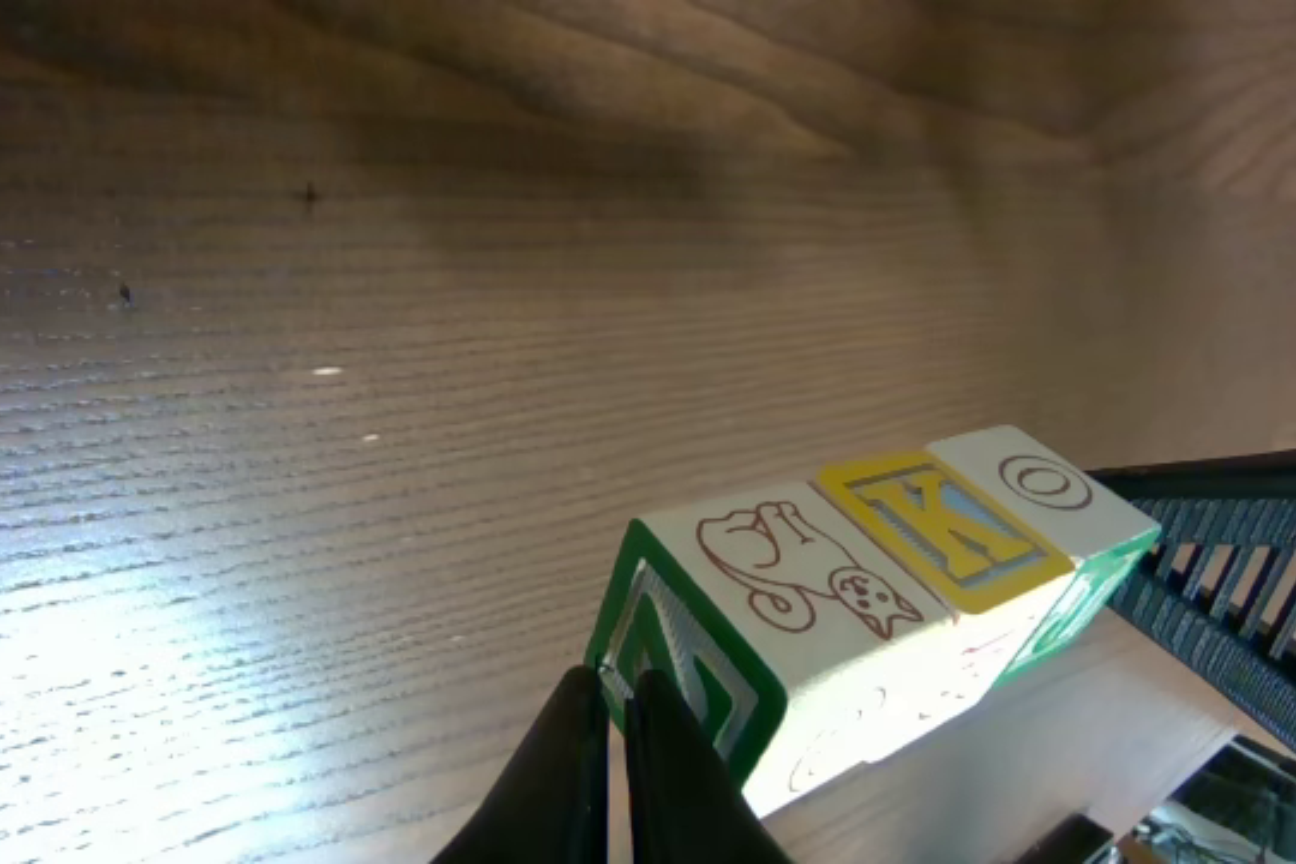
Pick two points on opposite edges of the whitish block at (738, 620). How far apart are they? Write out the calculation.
True size ≈ 4.7 cm
Opposite edges: (623, 547), (917, 733)
Apparent size = √((917 − 623)² + (733 − 547)²) = 348 px
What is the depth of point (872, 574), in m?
0.097
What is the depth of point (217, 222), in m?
0.146
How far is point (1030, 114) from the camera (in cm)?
28.7
